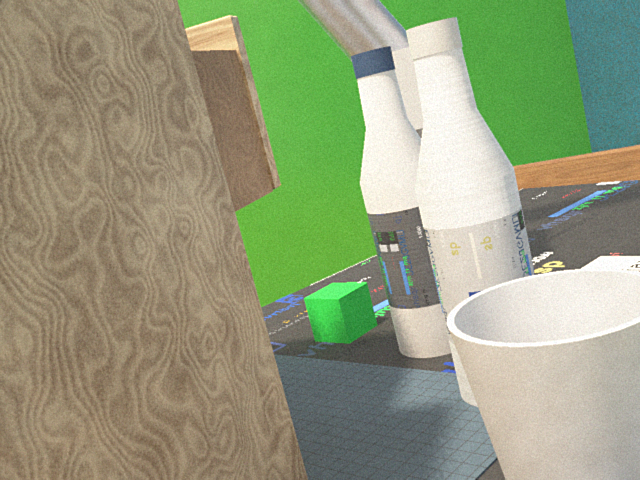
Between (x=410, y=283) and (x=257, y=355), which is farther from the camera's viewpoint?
(x=410, y=283)

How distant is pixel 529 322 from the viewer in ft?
1.151

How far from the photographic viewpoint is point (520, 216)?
430mm

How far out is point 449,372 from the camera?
1.689ft

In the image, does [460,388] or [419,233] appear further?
[419,233]

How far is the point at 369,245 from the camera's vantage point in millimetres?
3867

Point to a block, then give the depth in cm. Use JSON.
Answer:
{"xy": [341, 312], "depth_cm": 62.0}

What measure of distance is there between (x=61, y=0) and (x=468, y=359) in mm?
209

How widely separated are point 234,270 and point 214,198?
3.7cm

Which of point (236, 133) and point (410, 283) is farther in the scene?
point (410, 283)

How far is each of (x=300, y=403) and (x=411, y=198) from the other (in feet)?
0.551

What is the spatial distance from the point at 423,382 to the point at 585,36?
3889mm

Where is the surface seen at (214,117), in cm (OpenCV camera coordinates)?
(-6.2, -7.2, 42.8)

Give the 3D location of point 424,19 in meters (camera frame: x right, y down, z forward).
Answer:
(0.547, -1.154, 3.806)

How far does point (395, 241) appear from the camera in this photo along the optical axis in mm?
536

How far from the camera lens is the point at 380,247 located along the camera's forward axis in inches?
21.61

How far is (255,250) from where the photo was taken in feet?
12.141

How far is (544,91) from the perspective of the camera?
4.047 m
